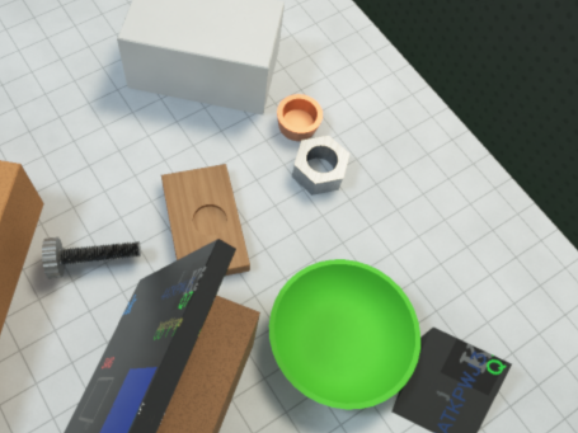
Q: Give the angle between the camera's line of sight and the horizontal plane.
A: 65 deg
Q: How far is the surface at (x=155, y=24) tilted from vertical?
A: 90 deg
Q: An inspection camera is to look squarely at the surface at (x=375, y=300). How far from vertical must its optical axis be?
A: 43 deg
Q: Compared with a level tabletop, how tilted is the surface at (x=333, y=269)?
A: 56 deg
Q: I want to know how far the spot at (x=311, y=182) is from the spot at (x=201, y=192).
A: 3 inches
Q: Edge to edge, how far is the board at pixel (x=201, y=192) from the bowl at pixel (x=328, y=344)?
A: 1 inch
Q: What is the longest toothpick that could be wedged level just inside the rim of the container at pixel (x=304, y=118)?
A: 1 inch
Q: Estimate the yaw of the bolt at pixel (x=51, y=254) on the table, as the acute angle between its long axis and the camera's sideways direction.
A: 9 deg
